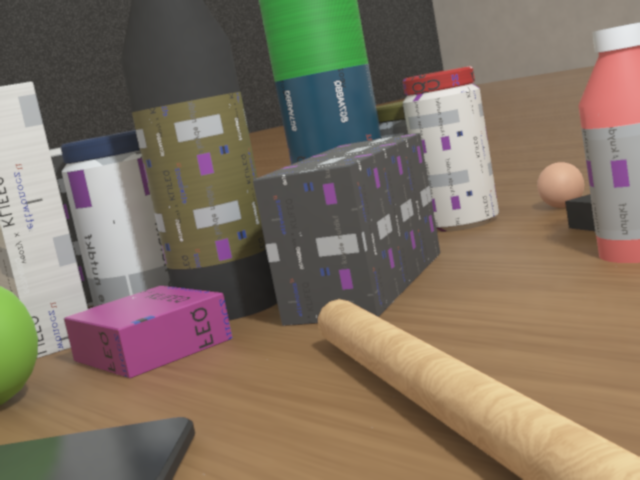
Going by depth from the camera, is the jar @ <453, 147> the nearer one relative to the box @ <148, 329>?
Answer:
No
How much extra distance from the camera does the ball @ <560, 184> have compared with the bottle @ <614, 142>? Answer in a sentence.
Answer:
How much farther the ball @ <560, 184> is than the bottle @ <614, 142> from the camera: 8.4 inches.
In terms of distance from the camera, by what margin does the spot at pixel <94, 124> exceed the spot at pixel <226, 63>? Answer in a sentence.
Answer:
The depth of the spot at pixel <94, 124> exceeds that of the spot at pixel <226, 63> by 109.5 inches.
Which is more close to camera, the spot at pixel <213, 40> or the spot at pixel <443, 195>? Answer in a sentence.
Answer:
Between the spot at pixel <213, 40> and the spot at pixel <443, 195>, the one more in the foreground is the spot at pixel <213, 40>.
